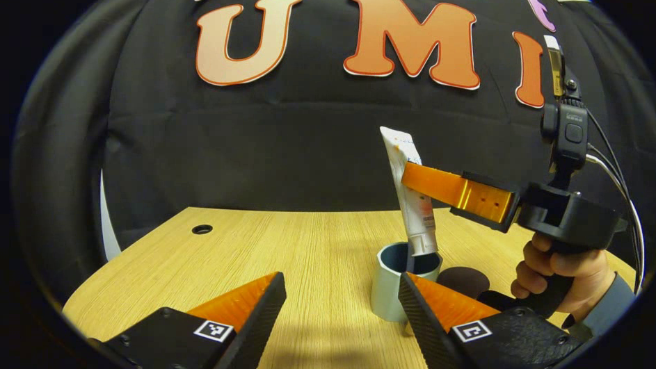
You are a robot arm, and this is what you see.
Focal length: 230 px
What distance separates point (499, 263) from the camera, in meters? It's roughly 0.327 m from the lens.
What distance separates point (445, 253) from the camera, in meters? It's roughly 0.402 m from the lens.
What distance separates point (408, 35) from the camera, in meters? It's roughly 0.417 m from the lens.
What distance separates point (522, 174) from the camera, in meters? It's roughly 0.522 m from the lens.
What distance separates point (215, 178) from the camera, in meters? It's roughly 0.594 m from the lens.
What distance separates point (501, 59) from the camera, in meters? It's roughly 0.415 m from the lens.
